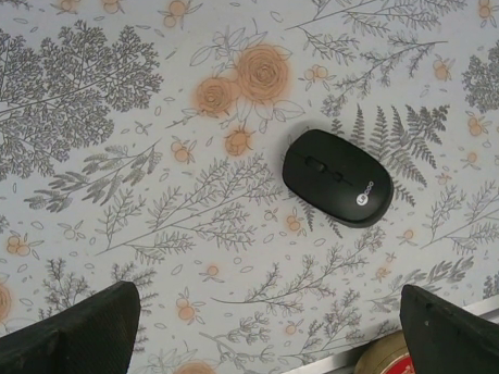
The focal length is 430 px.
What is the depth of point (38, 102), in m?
0.311
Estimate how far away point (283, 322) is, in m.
0.381
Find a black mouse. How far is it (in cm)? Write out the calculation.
Location: (327, 170)
Opposite edges: (289, 149), (387, 207)
Size in the image = √((387 − 289)² + (207 − 149)²) = 114 px
Actual size ≈ 9.3 cm
Distance from the camera = focal length × actual size ÷ size in the image = 430 × 9.3 ÷ 114 = 35.1 cm
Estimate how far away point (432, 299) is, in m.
0.126
